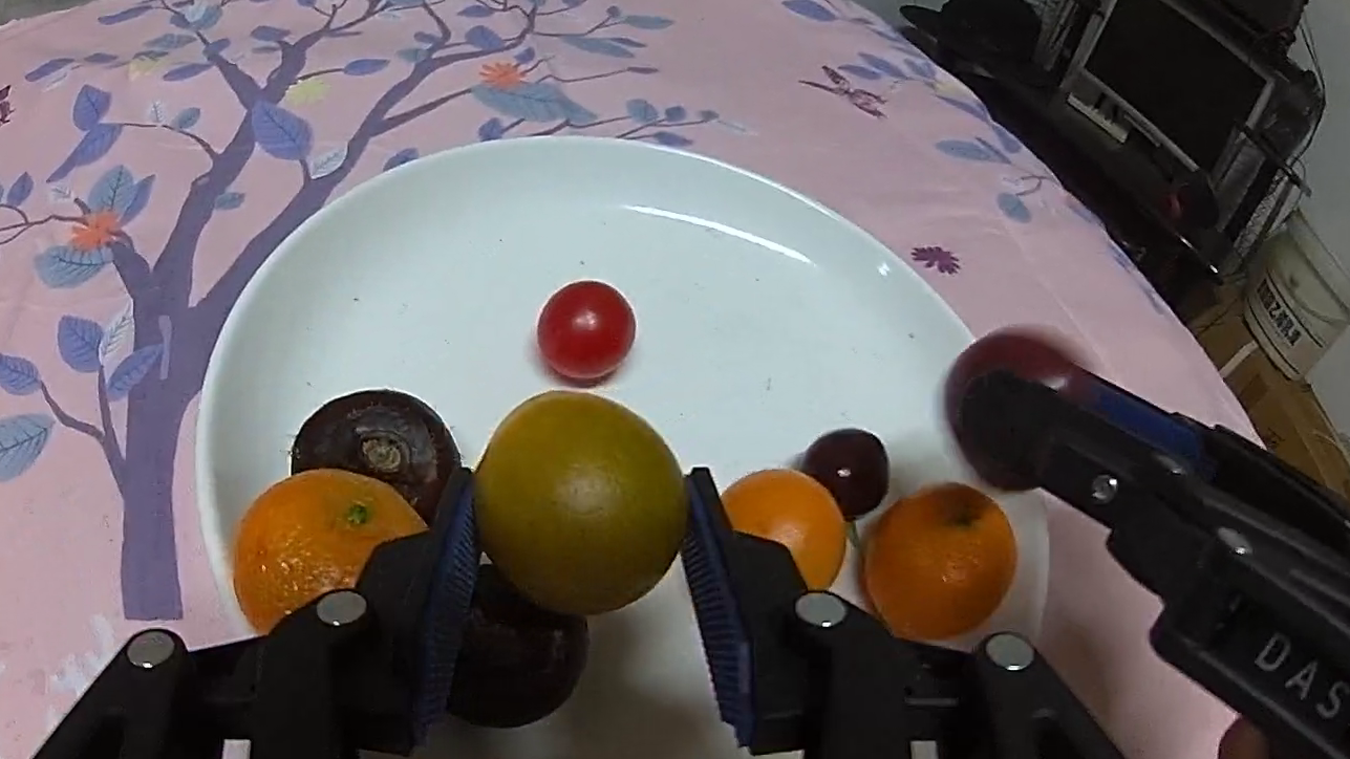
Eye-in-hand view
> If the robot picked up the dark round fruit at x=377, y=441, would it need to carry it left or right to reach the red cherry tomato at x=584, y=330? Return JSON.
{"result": "right"}
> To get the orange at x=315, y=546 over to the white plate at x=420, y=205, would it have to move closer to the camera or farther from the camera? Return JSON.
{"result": "farther"}
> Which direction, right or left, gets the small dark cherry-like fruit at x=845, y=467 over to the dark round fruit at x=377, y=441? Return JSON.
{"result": "left"}
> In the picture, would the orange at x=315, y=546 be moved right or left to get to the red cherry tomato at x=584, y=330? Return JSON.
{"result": "right"}
